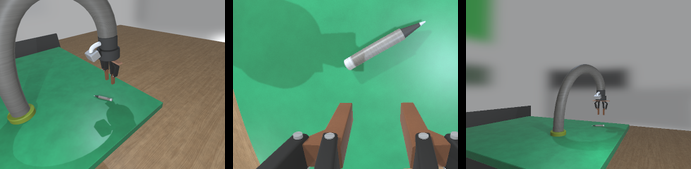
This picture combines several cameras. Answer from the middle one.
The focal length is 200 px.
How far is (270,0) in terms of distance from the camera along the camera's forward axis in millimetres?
187

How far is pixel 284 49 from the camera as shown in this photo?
0.660ft

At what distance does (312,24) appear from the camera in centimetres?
19.0

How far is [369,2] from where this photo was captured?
0.176 m

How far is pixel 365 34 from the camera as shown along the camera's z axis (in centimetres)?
18.6
